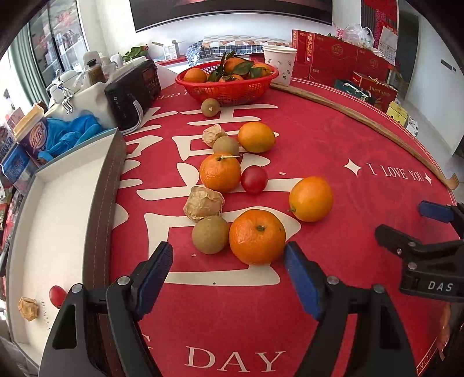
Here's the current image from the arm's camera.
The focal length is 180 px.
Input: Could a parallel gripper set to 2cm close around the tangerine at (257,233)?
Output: No.
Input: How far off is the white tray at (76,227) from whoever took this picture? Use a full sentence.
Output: The image puts the white tray at (76,227) at a depth of 14.3cm.
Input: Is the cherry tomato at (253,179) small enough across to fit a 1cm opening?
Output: No.
